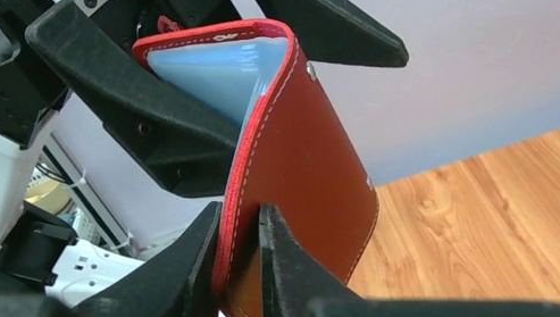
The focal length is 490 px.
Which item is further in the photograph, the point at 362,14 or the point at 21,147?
the point at 21,147

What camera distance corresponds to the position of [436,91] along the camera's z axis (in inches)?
28.29

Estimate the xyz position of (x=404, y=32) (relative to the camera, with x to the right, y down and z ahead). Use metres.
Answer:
(0.168, -0.170, 0.662)

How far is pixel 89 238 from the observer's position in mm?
746

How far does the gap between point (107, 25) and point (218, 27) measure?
0.224 ft

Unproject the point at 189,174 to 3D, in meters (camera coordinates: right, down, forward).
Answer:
(-0.043, 0.007, 0.229)

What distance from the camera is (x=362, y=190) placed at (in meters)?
0.181

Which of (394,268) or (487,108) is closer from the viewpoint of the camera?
(394,268)

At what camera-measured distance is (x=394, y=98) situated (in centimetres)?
71.9

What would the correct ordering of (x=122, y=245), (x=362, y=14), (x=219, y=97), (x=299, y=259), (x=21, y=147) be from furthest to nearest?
(x=122, y=245)
(x=21, y=147)
(x=362, y=14)
(x=219, y=97)
(x=299, y=259)

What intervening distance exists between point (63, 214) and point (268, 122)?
27.61 inches

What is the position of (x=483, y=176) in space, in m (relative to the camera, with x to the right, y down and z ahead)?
(0.291, 0.026, 0.709)

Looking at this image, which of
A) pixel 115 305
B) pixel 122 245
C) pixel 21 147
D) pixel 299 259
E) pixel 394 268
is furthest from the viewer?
pixel 122 245

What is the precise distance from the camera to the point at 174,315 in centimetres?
7.0

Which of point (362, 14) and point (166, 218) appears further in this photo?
point (166, 218)

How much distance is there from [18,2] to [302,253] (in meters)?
0.245

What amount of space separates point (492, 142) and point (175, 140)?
2.242 feet

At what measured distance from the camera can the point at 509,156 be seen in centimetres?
72.4

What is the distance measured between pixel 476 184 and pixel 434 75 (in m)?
0.166

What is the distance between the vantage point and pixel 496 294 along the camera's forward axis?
567mm

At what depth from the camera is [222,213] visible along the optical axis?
132mm

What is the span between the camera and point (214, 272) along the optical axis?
0.375ft
